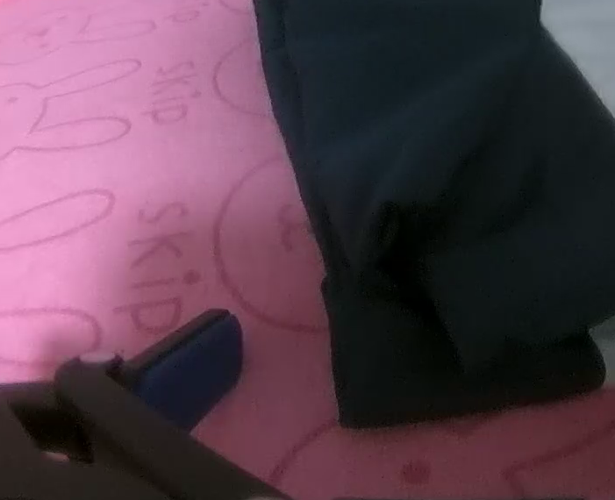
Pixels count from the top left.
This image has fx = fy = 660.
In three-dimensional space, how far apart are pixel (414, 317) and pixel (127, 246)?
Best guess: 97 millimeters.
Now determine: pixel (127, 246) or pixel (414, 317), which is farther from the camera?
Pixel (127, 246) is more distant.
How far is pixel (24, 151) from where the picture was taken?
That's 240 millimeters.
